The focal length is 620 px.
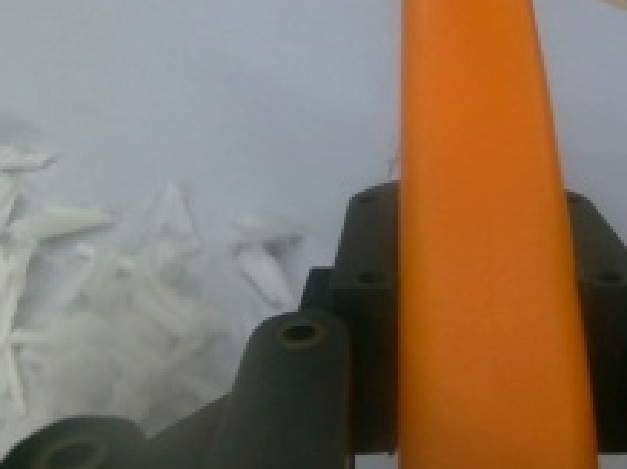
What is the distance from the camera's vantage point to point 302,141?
0.215 meters

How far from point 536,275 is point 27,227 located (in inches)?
7.02

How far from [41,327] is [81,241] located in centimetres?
2.8

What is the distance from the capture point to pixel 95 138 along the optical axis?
8.92 inches

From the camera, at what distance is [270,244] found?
0.194m

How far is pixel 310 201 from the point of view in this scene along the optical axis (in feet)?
0.658

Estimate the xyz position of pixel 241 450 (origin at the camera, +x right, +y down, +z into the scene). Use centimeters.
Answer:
(-0.6, 1.9, 5.8)

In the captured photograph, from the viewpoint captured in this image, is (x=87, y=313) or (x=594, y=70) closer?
(x=87, y=313)

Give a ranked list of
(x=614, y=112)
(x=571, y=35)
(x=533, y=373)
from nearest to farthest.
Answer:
(x=533, y=373) → (x=614, y=112) → (x=571, y=35)

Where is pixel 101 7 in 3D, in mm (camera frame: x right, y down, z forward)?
(-86, -94, 266)

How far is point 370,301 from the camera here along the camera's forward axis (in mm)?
80

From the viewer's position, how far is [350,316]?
0.081 metres

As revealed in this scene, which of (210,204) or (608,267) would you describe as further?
(210,204)

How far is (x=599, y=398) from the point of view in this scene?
0.075 meters

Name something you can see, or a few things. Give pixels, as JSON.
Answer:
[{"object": "brush", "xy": [470, 115]}]

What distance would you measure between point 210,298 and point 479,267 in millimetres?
123

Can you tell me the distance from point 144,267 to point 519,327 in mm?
144

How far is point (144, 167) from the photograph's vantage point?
217 millimetres
